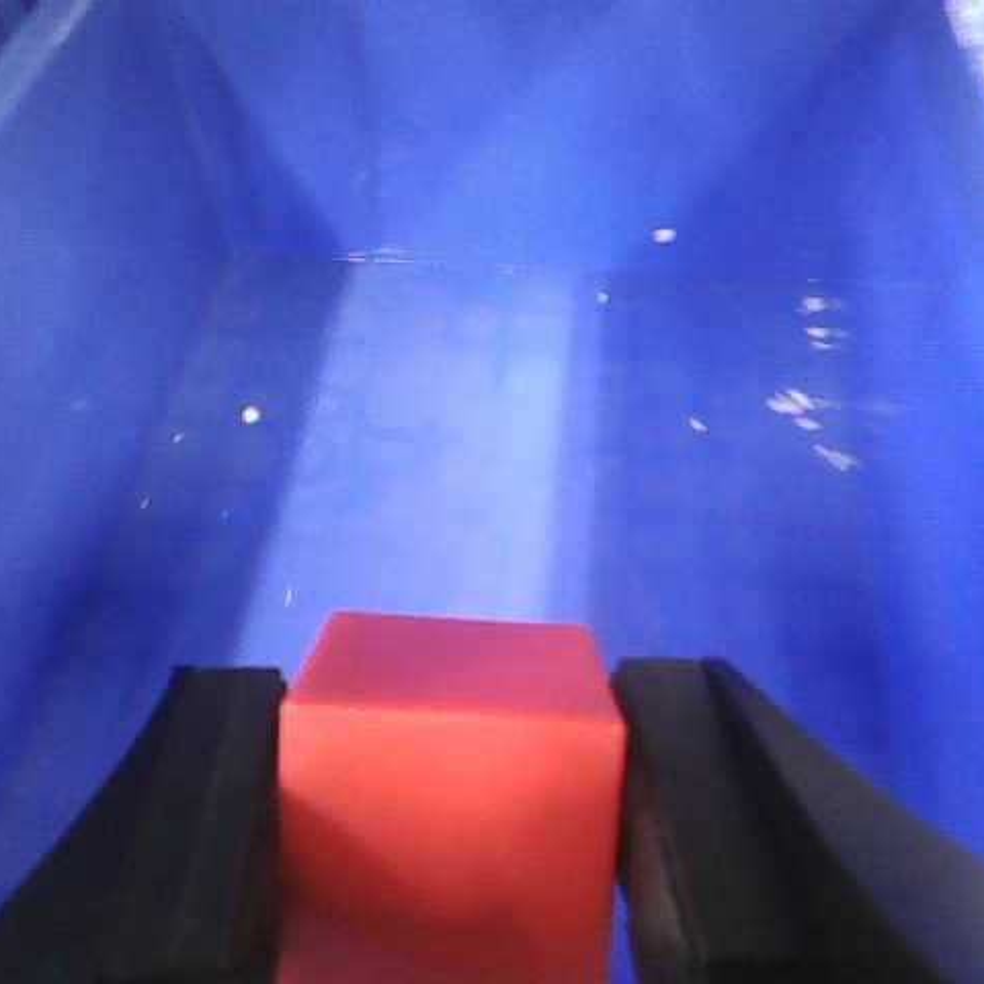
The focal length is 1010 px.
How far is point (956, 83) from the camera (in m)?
0.35
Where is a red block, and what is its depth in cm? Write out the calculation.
Position in the image: (454, 749)
Edge pixels: (281, 798), (617, 800)
Size in pixels = √((617 − 281)² + (800 − 798)²) = 336 px
Real size ≈ 3.2 cm
Depth = focal length × real size / size in pixels = 1010 × 3.2 / 336 = 9.6 cm
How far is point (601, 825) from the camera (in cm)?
9.7
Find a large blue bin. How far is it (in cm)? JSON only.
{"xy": [648, 322], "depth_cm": 50.3}
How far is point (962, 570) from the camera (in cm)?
32.6
